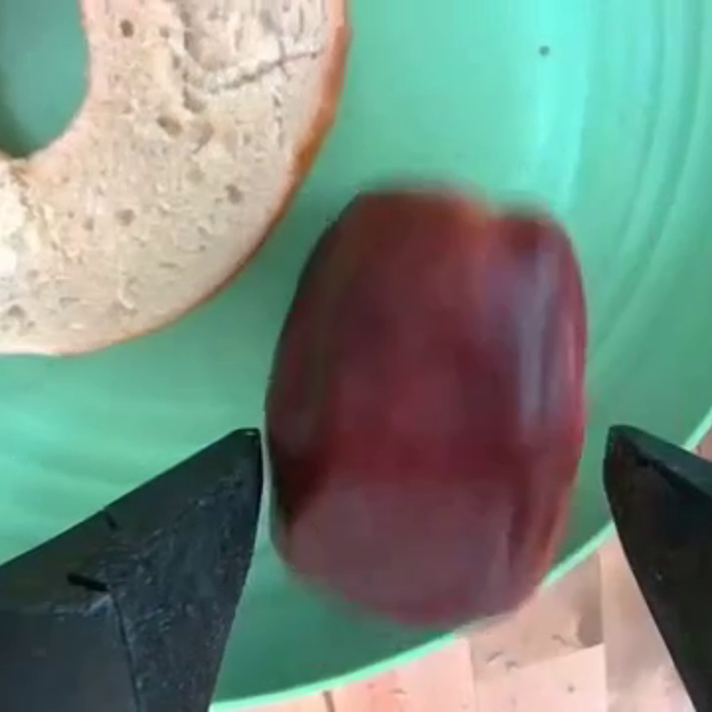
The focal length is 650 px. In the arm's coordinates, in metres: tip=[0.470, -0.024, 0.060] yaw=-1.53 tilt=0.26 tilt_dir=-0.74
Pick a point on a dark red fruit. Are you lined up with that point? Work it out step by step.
Dark red fruit: at (430, 398)
Spot straight below the gripper: (457, 462)
Error right in the picture ≈ -0.007 m
Error up in the picture ≈ 0.013 m
Picture right, in the arm's axes = (cos(yaw), sin(yaw)) = (cos(-1.53), sin(-1.53)) = (0.041, -0.999)
Picture up, in the arm's axes = (-sin(yaw), cos(yaw)) = (0.999, 0.041)
Move = error right * picture right + error up * picture up = -0.007 * (0.041, -0.999) + 0.013 * (0.999, 0.041) = (0.013, 0.008) m
Target = tip + move = (0.470, -0.024) + (0.013, 0.008) = (0.483, -0.016) m
Distance to move = sqrt(0.013^2 + 0.008^2) = 0.015 m
Lined up (within 0.02 m)? 0.015 < 0.02, so yes
